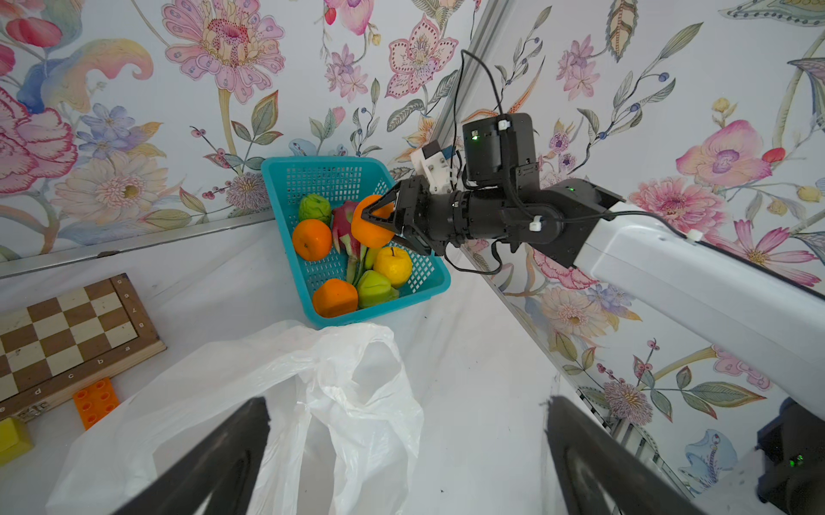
1. How far to the side of the end effector does the plastic bag at pixel (287, 354) lie in inches?
4.6 left
